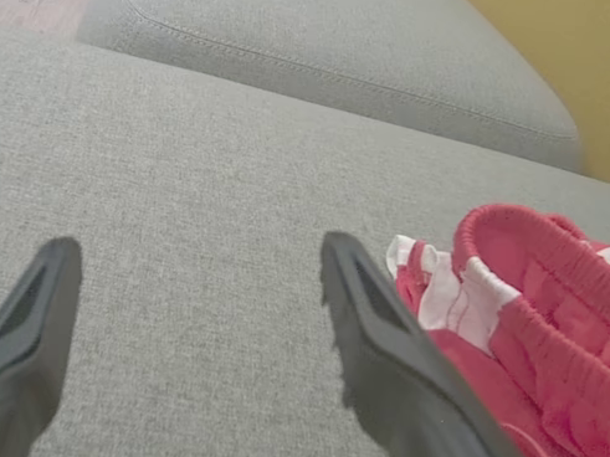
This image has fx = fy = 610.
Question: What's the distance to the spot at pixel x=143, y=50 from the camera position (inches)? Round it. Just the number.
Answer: 21

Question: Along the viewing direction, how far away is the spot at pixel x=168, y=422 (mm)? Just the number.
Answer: 187

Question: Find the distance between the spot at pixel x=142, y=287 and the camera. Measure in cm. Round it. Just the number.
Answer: 22

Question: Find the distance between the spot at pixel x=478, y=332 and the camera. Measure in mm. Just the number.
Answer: 236

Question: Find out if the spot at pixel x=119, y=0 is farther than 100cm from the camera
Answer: no

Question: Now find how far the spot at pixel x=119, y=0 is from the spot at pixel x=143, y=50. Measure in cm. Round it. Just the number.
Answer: 7

